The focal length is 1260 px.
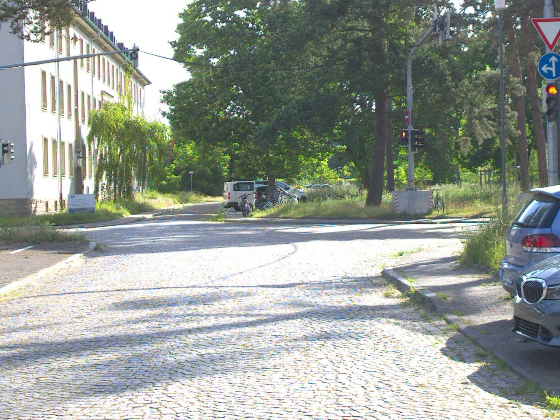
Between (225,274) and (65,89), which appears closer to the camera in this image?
(225,274)

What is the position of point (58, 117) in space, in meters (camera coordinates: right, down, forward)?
(-11.69, -4.87, 66.30)

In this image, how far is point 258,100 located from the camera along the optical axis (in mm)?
66298

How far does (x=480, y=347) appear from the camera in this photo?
39.6 feet

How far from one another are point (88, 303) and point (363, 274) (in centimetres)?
621

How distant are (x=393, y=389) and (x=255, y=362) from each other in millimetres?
1660

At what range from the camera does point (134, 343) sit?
1209 cm

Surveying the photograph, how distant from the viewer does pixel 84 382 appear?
9.65 metres

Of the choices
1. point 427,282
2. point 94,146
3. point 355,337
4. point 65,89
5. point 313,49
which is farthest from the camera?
point 94,146

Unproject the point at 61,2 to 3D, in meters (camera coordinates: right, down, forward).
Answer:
(-5.12, -4.82, 29.45)

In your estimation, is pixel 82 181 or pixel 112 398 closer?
pixel 112 398

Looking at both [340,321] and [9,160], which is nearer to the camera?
[340,321]

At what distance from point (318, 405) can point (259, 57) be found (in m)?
59.8

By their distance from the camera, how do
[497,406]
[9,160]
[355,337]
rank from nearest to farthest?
[497,406] → [355,337] → [9,160]

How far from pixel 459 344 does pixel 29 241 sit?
21.7 m

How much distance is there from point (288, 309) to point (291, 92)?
51.7m

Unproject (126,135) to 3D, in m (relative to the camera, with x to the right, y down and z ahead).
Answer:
(-9.68, -4.69, 79.40)

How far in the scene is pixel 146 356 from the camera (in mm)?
11171

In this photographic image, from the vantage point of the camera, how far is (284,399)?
29.1 feet

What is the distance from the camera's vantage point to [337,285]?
1878 centimetres

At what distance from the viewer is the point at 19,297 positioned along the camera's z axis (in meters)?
18.5

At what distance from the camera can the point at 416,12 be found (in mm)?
52660

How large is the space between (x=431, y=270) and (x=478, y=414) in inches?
478
